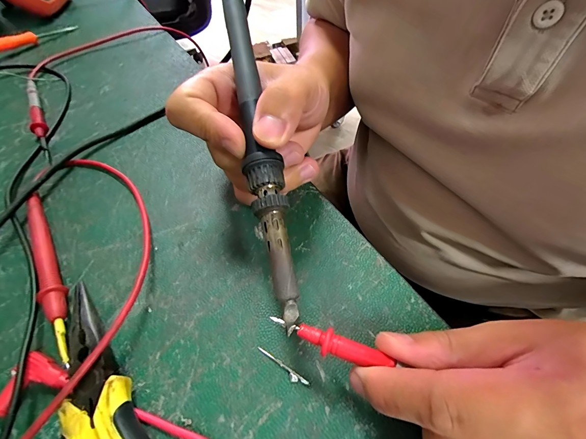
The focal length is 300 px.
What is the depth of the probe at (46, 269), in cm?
19.4
